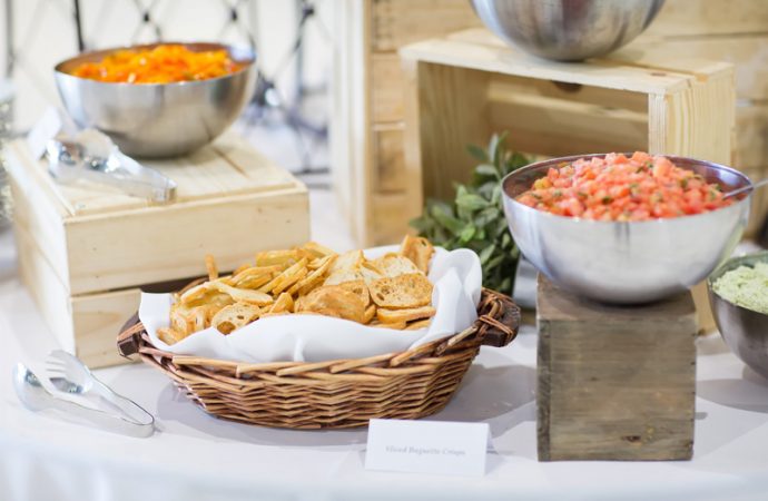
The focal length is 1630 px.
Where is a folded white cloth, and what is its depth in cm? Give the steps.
Location: (333, 330)
Edge pixels: (153, 343), (476, 300)
Size in the image = √((476 − 153)² + (343 − 300)²) = 326 px
Physical size ≈ 34.3 cm
Depth = focal length × physical size / size in the image = 1630 × 34.3 / 326 = 171.5 cm
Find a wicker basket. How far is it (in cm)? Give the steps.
Location: (332, 380)
Edge pixels: (121, 353), (515, 333)
Size in the image = √((515 − 121)² + (353 − 333)²) = 395 px
Physical size ≈ 41.8 cm
Depth = focal length × physical size / size in the image = 1630 × 41.8 / 395 = 172.5 cm
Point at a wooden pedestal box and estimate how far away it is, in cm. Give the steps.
Location: (553, 109)
Edge pixels: (406, 109), (734, 113)
Size in the image = √((734 − 406)² + (113 − 109)²) = 328 px
Physical size ≈ 45.0 cm
Depth = focal length × physical size / size in the image = 1630 × 45.0 / 328 = 223.6 cm
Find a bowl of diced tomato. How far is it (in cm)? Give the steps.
Location: (624, 223)
Edge pixels: (506, 218), (745, 223)
Size in the image = √((745 − 506)² + (223 − 218)²) = 239 px
Physical size ≈ 23.6 cm
Depth = focal length × physical size / size in the image = 1630 × 23.6 / 239 = 161.0 cm
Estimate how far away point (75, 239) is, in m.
1.93
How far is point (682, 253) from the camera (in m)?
1.59
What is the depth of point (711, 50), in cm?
228.5
